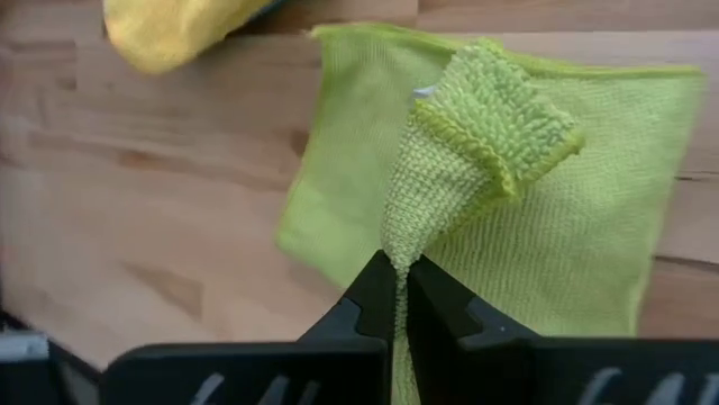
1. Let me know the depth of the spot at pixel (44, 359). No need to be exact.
Somewhere near 41 centimetres.
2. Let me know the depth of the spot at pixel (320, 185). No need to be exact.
Somewhere near 22 centimetres.
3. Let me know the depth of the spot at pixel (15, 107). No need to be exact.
Somewhere near 38 centimetres.
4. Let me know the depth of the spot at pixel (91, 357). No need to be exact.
Somewhere near 36 centimetres.
